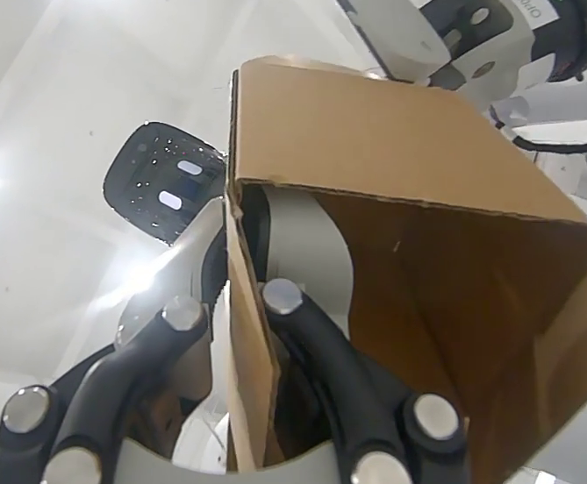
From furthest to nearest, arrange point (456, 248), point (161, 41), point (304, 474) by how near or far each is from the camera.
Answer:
point (161, 41), point (456, 248), point (304, 474)

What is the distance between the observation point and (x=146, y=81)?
3817 millimetres

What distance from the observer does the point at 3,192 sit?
11.742 ft

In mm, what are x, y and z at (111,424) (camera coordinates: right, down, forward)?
(-28, 29, 66)

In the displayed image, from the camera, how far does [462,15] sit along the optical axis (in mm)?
193

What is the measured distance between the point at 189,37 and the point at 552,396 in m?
4.334

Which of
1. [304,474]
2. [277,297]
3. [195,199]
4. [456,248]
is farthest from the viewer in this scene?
[195,199]

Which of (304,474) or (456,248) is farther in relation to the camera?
(456,248)

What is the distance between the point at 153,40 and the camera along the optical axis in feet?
12.101

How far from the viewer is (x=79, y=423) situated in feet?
0.211

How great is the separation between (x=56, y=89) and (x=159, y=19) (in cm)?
117.2

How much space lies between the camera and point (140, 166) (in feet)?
1.889

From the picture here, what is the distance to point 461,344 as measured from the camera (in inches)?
6.57

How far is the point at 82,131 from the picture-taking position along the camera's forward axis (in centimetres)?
370.9

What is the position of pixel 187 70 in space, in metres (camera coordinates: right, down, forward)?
(-0.992, -1.702, 3.946)

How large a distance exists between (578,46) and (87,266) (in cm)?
462.2

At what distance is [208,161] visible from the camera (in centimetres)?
59.0

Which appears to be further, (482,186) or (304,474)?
(482,186)

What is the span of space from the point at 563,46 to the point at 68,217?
173.07 inches

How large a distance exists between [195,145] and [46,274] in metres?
4.216

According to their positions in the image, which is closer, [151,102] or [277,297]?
[277,297]

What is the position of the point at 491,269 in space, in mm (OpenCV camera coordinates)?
(65, 8, 154)

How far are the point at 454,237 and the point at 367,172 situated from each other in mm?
78
